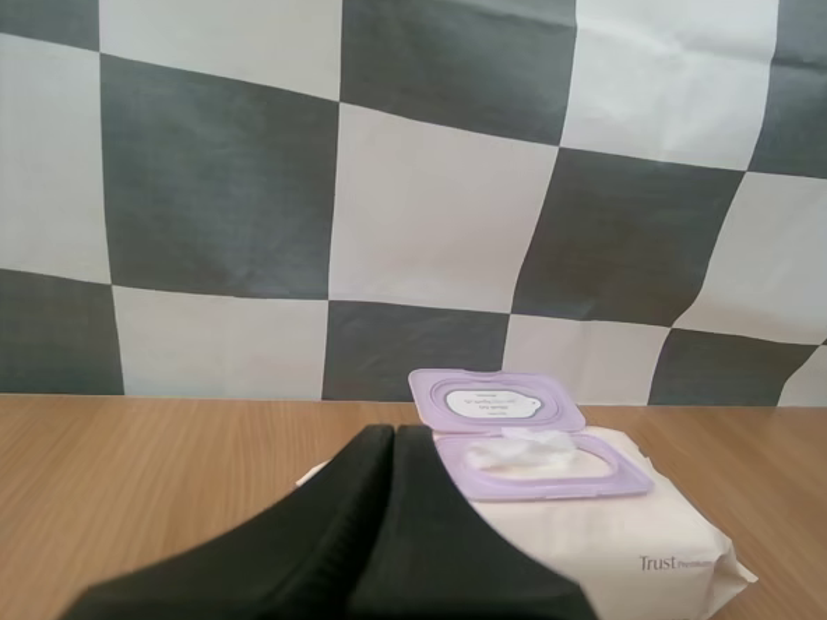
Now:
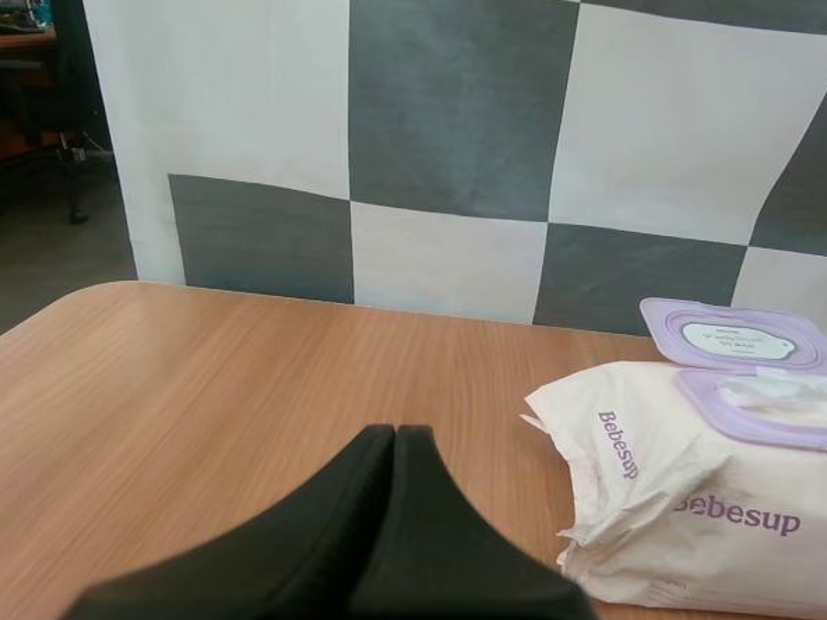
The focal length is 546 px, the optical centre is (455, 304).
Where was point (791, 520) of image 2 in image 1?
hidden
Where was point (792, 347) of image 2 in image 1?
[539, 404]
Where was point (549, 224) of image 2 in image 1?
[330, 301]
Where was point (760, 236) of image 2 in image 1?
[519, 305]
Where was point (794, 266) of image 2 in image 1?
[548, 329]
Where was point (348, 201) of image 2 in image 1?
[109, 286]
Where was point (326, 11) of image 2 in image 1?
[73, 91]
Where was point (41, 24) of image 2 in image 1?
out of view
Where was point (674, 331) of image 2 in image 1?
[437, 400]
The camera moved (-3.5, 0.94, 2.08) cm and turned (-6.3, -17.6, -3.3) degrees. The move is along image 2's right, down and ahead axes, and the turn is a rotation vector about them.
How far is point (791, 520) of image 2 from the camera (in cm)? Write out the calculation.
Match in image 1: hidden, so can't triangulate
Depth by eye: about 20.7 cm
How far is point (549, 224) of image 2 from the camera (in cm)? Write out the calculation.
Match in image 1: (330, 301)
Lens distortion: small
With the camera's turn undone = (330, 301) rotated by (6.3, 17.6, 3.3) degrees = (502, 239)
Disparity in x = 502 - 549 = -47 px
Pixels from centre = 502 - 455 = 47 px
Depth = (focal length * move right - pixels from centre * move ahead) / disparity = (546 * (-3.5) - 47 * 2.08) / (-47) = (-1911 - 97.76) / (-47) = -2008.76 / (-47) = 42.7 cm
